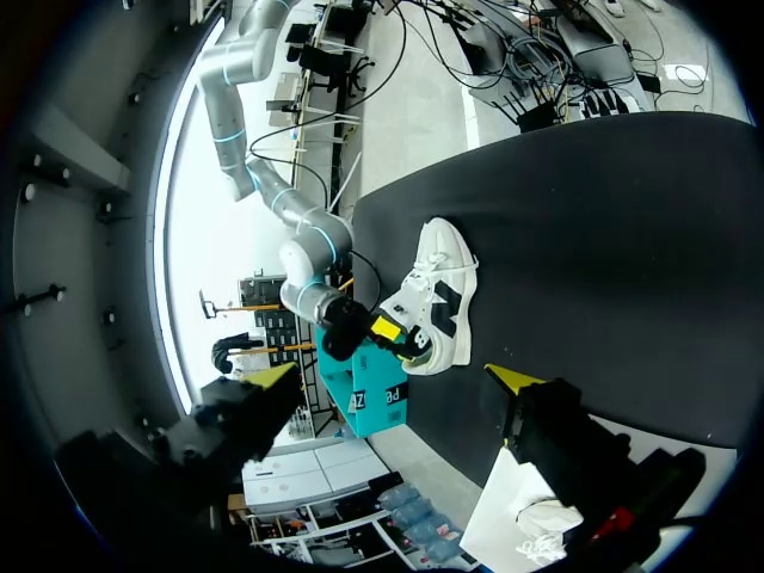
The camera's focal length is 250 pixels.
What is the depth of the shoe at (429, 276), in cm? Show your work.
True span ≈ 28.6 cm
Opposite edges: (421, 375), (435, 218)
Apparent span = √((435 - 421)² + (375 - 218)²) = 158 px
Distance from the camera = focal length × true span / apparent span = 250 × 28.6 / 158 = 45.3 cm
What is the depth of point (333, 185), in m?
3.315
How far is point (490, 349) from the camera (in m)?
0.405
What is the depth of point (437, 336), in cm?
41.9
